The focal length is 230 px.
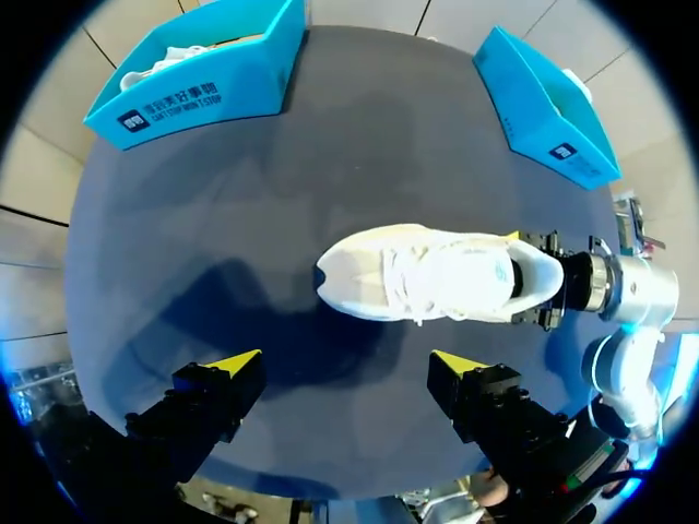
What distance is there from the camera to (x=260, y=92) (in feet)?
0.75

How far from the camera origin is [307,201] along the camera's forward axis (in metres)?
0.28

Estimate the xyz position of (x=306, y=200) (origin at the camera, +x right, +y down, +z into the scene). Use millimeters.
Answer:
(-51, -83, 277)

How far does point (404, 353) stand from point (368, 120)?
0.33 m

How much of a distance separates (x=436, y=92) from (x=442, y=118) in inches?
2.74

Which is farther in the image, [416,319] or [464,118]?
[464,118]

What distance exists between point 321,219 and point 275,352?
0.17m

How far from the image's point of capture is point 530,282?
0.23 m

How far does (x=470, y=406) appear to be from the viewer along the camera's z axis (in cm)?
6.4

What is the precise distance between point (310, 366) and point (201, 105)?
397 mm

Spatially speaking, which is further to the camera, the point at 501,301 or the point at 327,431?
the point at 327,431

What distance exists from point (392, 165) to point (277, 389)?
13.17 inches

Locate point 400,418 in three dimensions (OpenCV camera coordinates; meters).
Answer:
(0.075, 0.215, 0.271)

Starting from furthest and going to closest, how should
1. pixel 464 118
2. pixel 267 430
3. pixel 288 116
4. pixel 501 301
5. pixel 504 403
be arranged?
pixel 464 118, pixel 288 116, pixel 267 430, pixel 501 301, pixel 504 403

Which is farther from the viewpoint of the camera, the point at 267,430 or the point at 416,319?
the point at 267,430

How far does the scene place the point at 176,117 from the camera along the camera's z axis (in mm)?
228

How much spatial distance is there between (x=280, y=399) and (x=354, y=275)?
0.20 m

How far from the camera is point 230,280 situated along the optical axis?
264mm

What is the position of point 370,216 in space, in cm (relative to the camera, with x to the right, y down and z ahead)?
(2.9, -6.3, 28.2)

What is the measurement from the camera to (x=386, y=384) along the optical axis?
0.27 metres

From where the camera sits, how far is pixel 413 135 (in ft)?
0.97

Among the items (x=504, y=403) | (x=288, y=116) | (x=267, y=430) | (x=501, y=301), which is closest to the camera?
(x=504, y=403)

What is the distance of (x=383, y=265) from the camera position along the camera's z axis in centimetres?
20.7
